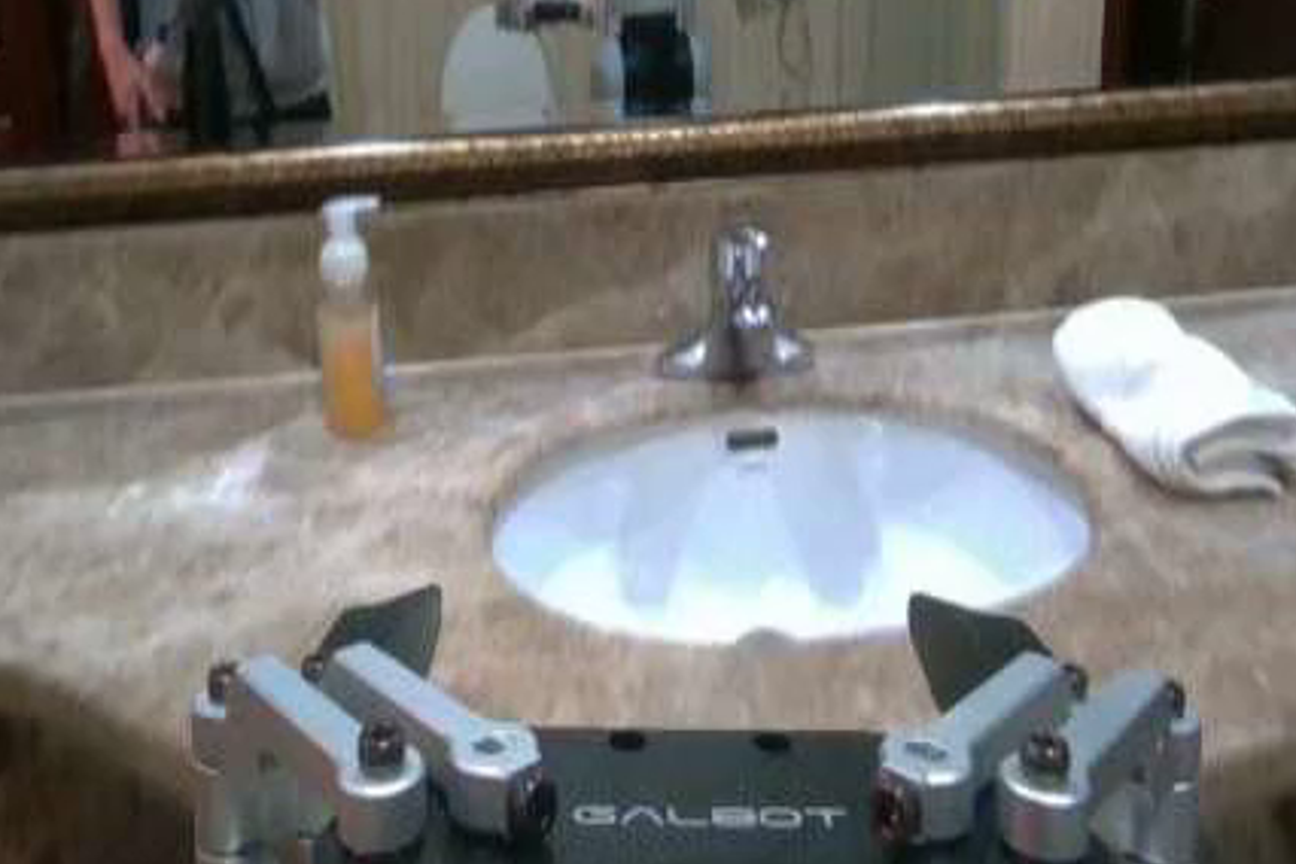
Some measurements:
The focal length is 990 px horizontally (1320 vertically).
| object width the towel at (1212, 433) | 100 millimetres. |
| distance from camera to the chrome faucet | 909 millimetres. |
